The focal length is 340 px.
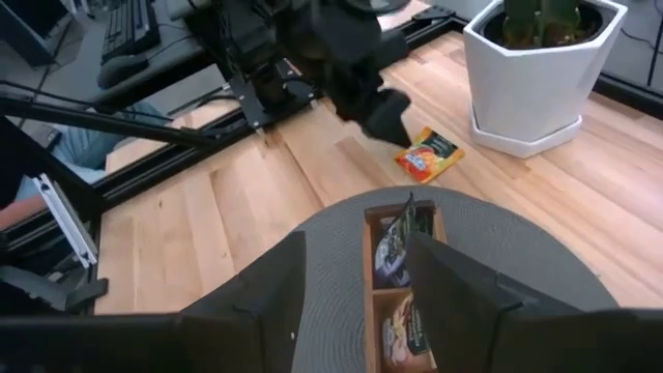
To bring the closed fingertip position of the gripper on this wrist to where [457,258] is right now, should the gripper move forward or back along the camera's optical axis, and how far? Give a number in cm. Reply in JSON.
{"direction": "back", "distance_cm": 2.5}

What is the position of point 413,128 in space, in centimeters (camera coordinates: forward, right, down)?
(49.4, 12.5, -8.8)

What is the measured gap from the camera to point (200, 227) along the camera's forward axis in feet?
1.592

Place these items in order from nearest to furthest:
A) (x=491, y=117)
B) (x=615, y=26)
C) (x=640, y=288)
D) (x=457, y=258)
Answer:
(x=457, y=258) → (x=640, y=288) → (x=615, y=26) → (x=491, y=117)

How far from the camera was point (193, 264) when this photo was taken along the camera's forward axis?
444 millimetres

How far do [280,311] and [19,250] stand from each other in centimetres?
70.0

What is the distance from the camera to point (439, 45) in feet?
2.025

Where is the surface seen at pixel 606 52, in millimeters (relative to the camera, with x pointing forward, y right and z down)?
(328, 275, -135)

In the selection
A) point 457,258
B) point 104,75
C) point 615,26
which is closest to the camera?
point 457,258

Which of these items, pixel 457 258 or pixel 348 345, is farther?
pixel 348 345

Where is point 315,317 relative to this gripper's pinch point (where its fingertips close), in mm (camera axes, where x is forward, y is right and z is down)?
(242, -25, 117)

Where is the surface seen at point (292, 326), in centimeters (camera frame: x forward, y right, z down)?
(8.2, -0.9, 3.4)

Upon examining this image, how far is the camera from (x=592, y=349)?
0.140 ft

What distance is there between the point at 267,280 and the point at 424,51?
64.2 cm

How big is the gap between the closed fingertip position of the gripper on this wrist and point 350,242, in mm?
293

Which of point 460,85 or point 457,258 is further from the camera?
point 460,85

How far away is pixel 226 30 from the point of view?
47.5cm

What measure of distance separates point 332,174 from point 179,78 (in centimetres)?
53.3

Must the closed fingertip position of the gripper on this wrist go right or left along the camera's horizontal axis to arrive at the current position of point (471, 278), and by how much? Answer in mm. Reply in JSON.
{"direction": "right", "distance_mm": 21}

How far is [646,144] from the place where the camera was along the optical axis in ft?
1.231

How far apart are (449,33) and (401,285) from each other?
53.3 cm

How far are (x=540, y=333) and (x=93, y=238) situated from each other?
2.097 ft

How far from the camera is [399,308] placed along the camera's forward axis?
29.1cm

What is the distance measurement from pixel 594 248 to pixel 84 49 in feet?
3.944

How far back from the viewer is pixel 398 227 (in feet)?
1.025

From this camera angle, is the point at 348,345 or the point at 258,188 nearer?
the point at 348,345

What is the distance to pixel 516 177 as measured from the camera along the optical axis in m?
0.395
